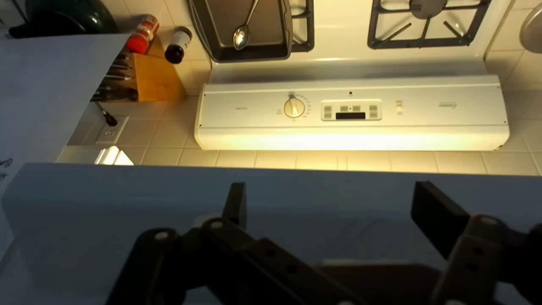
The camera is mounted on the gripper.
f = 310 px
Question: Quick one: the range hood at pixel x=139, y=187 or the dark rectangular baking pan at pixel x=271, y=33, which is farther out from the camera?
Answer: The dark rectangular baking pan

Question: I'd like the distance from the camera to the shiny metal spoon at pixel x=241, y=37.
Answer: 0.825 meters

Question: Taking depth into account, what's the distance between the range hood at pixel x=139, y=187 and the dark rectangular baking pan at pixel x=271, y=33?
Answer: 0.665 meters

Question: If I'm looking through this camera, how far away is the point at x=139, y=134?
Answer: 0.975 meters

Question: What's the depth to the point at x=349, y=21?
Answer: 0.797 meters

